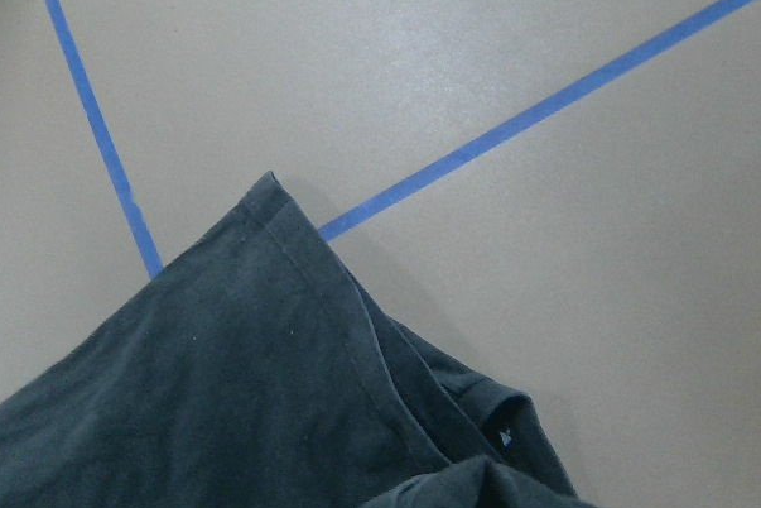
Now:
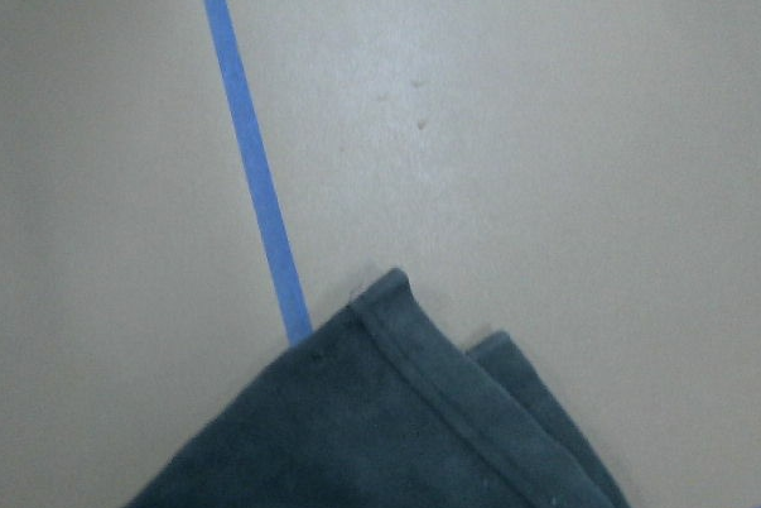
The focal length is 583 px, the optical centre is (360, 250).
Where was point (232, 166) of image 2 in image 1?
[71, 92]
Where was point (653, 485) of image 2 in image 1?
[330, 192]
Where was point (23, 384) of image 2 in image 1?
out of view
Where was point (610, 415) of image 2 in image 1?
[302, 160]
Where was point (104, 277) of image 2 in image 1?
[11, 173]
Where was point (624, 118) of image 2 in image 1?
out of view
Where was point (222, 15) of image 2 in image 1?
[58, 10]
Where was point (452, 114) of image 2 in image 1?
[196, 16]
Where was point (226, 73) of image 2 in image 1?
[63, 42]
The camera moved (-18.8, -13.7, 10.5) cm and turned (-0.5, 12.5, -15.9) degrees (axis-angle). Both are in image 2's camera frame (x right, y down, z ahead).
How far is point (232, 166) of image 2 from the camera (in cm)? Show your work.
Same point in image 1: (71, 92)
Lens distortion: small
Corrected for the turn = (71, 92) rotated by (0.5, -12.5, 15.9) degrees = (-42, -39)
Disparity in x = -42 - 232 = -274 px
Pixels from centre = -42 - 360 = -402 px
Depth = (focal length * move right - pixels from centre * move ahead) / disparity = (583 * (-18.8) - (-402) * 10.5) / (-274) = (-10960.4 - (-4221)) / (-274) = -6739.4 / (-274) = 24.6 cm
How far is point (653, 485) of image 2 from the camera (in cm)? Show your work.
Same point in image 1: (330, 192)
Lens distortion: small
Corrected for the turn = (330, 192) rotated by (0.5, -12.5, 15.9) degrees = (219, 161)
Disparity in x = 219 - 653 = -434 px
Pixels from centre = 219 - 360 = -141 px
Depth = (focal length * move right - pixels from centre * move ahead) / disparity = (583 * (-18.8) - (-141) * 10.5) / (-434) = (-10960.4 - (-1480.5)) / (-434) = -9479.9 / (-434) = 21.8 cm
